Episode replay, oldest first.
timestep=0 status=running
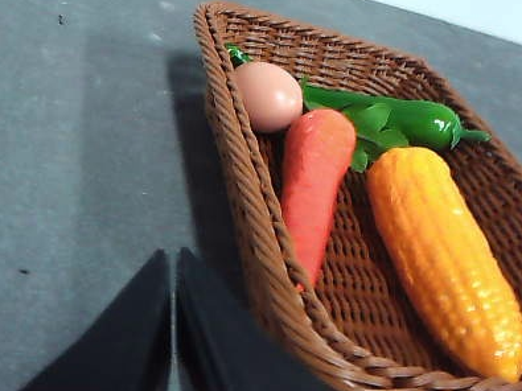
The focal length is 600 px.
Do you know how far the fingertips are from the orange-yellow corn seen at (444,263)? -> 20.3 cm
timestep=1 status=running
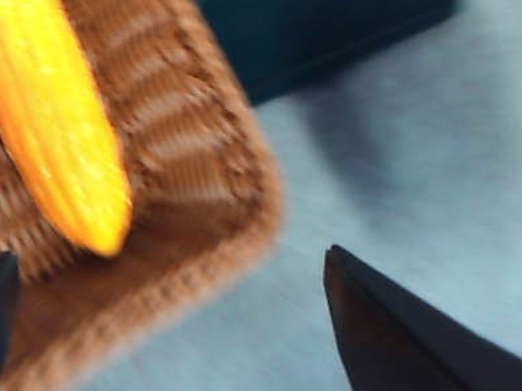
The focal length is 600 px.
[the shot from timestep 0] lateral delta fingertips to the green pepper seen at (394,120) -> 14.2 cm to the right
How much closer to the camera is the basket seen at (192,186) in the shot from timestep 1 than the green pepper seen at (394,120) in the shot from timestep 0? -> 10.3 cm
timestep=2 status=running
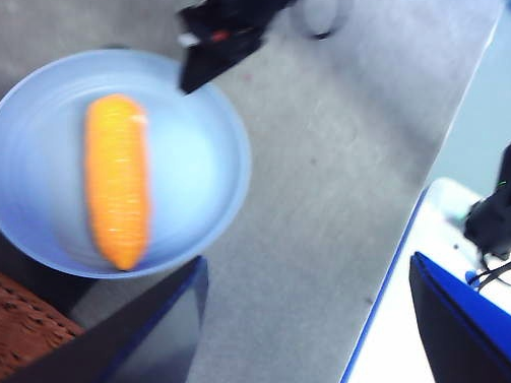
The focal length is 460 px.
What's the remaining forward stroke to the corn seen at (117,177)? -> 26.5 cm
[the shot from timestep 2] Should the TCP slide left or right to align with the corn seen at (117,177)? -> left
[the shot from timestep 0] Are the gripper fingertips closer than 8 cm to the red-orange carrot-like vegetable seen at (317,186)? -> no
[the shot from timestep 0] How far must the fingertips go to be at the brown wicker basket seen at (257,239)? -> 11.3 cm
